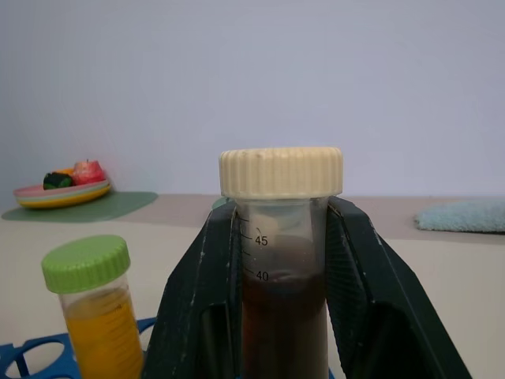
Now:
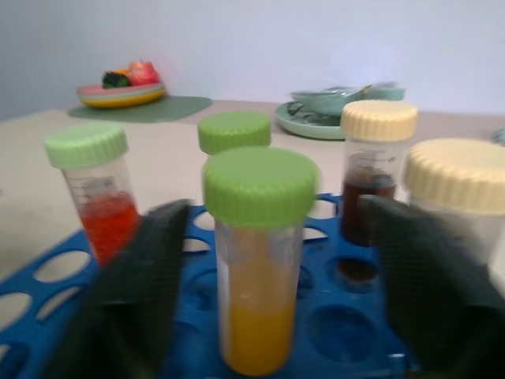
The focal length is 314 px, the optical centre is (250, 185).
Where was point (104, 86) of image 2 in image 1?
[45, 187]
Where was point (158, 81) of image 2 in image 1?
[103, 179]
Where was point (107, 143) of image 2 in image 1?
moved
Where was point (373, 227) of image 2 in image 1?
on the gripper
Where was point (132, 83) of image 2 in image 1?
[75, 182]
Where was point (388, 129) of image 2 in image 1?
hidden
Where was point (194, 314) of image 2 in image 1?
out of view
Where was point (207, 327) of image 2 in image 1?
out of view
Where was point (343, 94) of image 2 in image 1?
hidden
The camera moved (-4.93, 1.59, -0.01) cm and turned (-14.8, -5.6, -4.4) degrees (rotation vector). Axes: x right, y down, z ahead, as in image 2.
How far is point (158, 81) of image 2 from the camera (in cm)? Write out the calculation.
Same point in image 1: (103, 179)
Lens distortion: small
Corrected for the turn = (103, 179) rotated by (14.8, 5.6, 4.4) degrees = (138, 87)
Disparity in x = 138 - 158 = -20 px
Pixels from centre = 138 - 250 = -112 px
Depth = (focal length * move right - pixels from centre * move ahead) / disparity = (314 * (-4.93) - (-112) * (-0.01)) / (-20) = (-1548.02 - 1.12) / (-20) = -1549.14 / (-20) = 77.5 cm
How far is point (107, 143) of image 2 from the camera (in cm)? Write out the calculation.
Same point in image 1: it moved, so can't triangulate
Depth ≈ 13.9 cm
